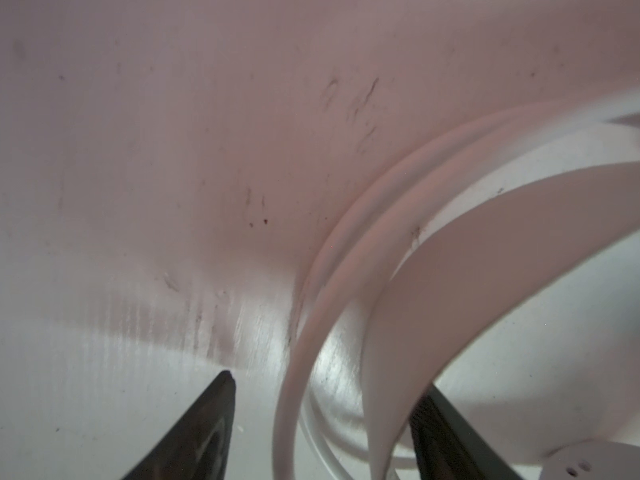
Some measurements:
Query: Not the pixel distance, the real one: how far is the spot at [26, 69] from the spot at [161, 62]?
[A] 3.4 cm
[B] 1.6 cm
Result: A
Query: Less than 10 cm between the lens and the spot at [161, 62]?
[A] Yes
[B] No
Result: A
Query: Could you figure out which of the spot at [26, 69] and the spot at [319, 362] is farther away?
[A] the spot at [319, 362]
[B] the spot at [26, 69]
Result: A
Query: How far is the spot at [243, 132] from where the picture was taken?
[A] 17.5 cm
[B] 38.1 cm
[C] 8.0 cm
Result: C
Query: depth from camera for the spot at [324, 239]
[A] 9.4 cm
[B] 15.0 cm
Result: A
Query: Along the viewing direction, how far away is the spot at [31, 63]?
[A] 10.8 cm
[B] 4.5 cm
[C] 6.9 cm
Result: C
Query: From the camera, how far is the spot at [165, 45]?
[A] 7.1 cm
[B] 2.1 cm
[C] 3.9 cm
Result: A
